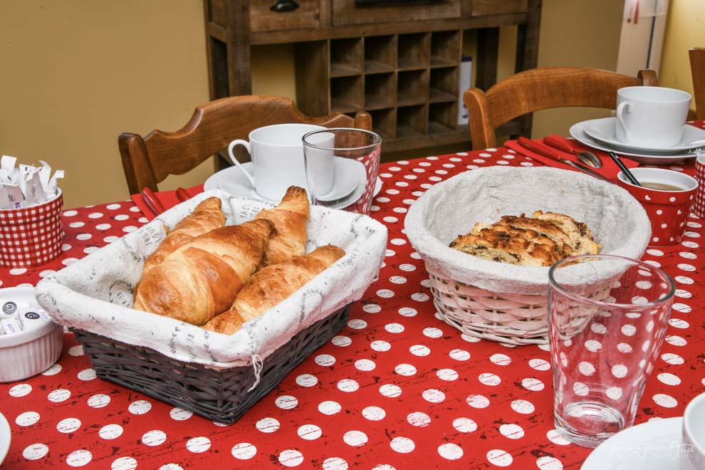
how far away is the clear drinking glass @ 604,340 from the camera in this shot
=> Close to 34.0 in.
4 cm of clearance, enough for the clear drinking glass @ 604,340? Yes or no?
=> no
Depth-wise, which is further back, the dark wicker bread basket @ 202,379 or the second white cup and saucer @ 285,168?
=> The second white cup and saucer, I'd say.
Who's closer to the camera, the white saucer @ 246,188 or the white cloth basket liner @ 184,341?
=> Pretty sure it's the white cloth basket liner.
